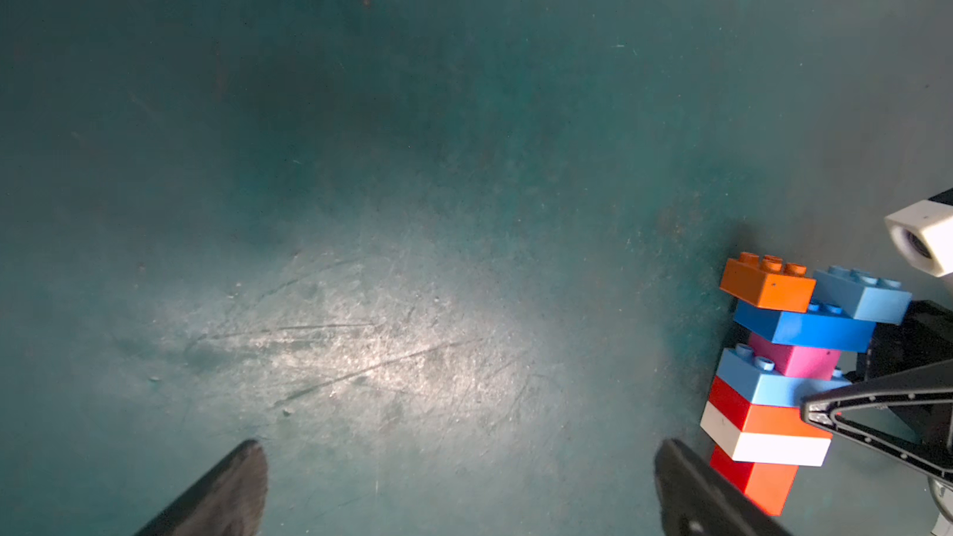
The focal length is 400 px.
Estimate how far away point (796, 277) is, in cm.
22.5
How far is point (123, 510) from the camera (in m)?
0.148
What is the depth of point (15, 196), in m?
0.119
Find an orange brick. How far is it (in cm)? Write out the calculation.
Pixel: (772, 285)
Opposite edges: (760, 307), (776, 257)
Span in the image = sqrt((776 - 760)^2 + (307 - 257)^2) = 52 px
True span ≈ 2.9 cm
Depth = focal length * true span / span in the image = 400 * 2.9 / 52 = 22.3 cm
